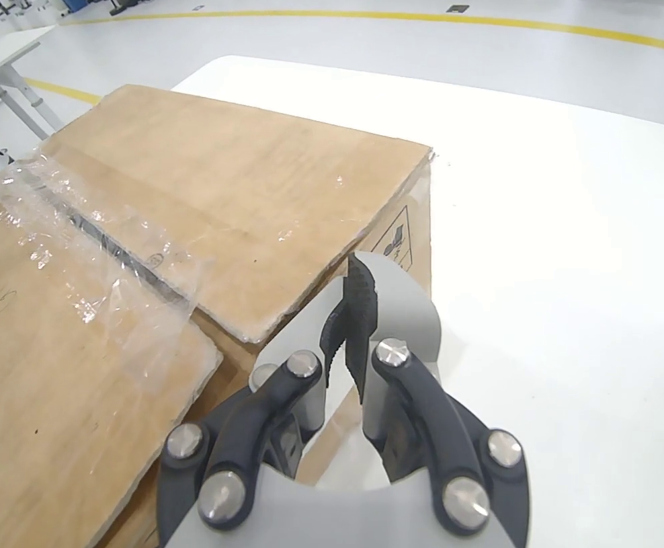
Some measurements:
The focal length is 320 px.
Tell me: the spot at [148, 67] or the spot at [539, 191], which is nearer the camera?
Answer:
the spot at [539, 191]
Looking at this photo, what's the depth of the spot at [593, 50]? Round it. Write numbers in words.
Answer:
one hundred thirty-eight centimetres
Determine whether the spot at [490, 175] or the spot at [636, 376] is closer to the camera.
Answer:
the spot at [636, 376]
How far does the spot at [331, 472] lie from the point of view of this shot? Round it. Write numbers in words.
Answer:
twenty-two centimetres
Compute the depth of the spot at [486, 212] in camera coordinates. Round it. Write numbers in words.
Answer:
thirty-two centimetres
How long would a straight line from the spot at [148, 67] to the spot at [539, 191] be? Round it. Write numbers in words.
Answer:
three hundred twenty-seven centimetres
